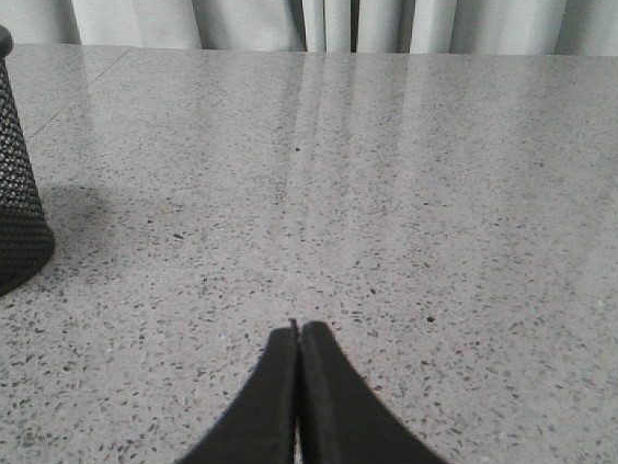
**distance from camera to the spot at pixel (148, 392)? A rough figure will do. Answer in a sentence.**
The camera is 19 centimeters from the spot at pixel (148, 392).

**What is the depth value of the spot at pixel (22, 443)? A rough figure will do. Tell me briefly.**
17 centimeters or so.

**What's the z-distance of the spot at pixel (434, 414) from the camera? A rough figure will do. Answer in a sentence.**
The camera is 18 centimeters from the spot at pixel (434, 414).

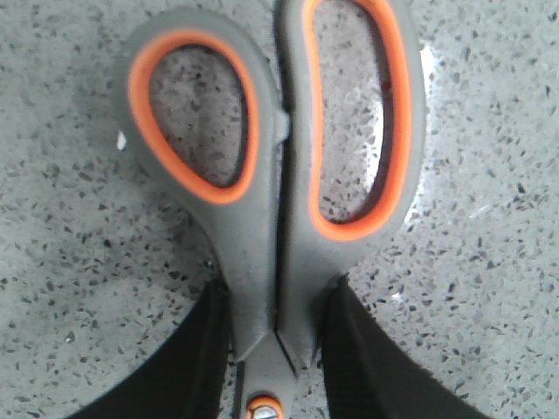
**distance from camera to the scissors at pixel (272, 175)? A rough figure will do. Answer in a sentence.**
The camera is 10 centimeters from the scissors at pixel (272, 175).

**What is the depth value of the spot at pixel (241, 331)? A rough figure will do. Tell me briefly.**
11 centimeters or so.

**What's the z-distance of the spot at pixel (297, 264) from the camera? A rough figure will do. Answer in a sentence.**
The camera is 10 centimeters from the spot at pixel (297, 264).

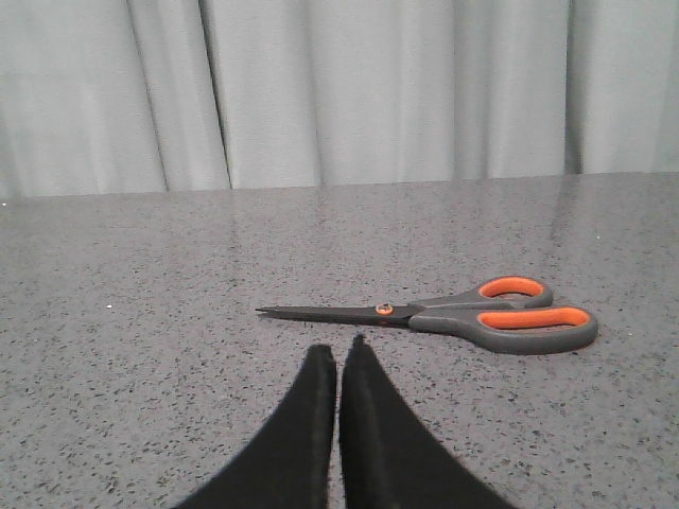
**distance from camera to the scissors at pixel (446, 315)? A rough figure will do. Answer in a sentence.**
The camera is 31 centimeters from the scissors at pixel (446, 315).

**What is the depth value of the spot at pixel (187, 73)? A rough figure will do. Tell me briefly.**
55 centimeters or so.

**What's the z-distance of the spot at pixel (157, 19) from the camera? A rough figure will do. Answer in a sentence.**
The camera is 53 centimeters from the spot at pixel (157, 19).

